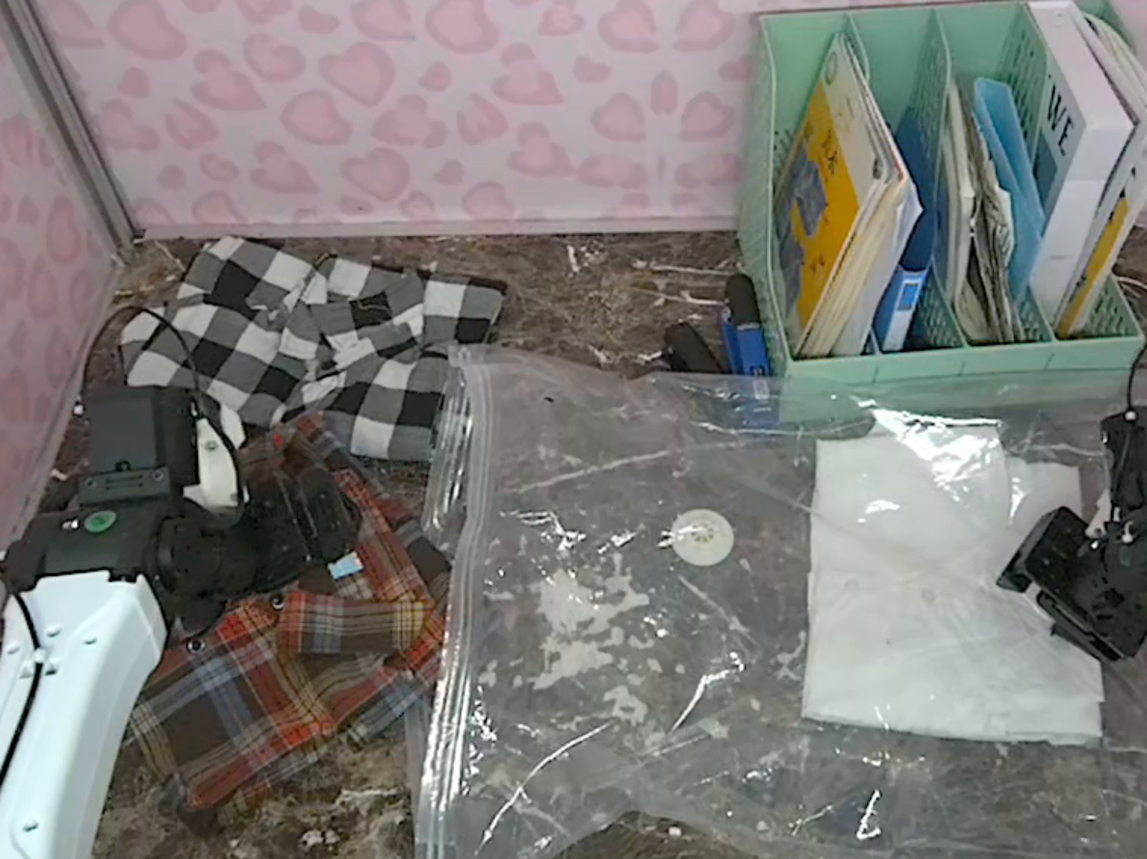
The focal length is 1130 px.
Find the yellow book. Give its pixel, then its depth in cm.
(848, 201), 95.7 cm
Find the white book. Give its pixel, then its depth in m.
(1082, 215), 1.011 m
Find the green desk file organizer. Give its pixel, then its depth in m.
(926, 197), 0.894 m
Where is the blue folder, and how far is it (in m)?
(1007, 155), 0.946 m
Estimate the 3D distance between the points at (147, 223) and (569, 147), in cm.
48.6
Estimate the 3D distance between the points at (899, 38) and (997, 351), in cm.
30.3
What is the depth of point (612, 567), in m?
0.981
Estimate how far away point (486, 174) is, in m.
1.226
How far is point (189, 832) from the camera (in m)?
0.838
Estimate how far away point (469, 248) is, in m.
1.228
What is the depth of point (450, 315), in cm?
113.1
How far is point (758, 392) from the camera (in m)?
1.052
